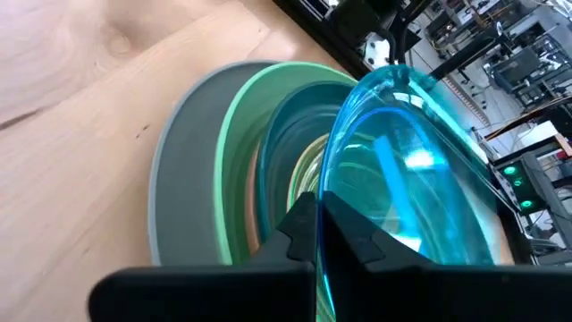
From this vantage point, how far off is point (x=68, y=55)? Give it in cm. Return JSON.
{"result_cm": 14}
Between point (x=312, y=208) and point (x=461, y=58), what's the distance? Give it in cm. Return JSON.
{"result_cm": 364}
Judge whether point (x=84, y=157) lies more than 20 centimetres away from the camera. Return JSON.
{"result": false}
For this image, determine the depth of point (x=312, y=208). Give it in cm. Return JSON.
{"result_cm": 9}
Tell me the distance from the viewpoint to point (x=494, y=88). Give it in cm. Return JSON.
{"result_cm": 416}
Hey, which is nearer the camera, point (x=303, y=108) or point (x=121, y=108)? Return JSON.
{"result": "point (x=121, y=108)"}
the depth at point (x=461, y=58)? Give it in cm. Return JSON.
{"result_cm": 303}
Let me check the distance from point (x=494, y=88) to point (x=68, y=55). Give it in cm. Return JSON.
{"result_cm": 519}
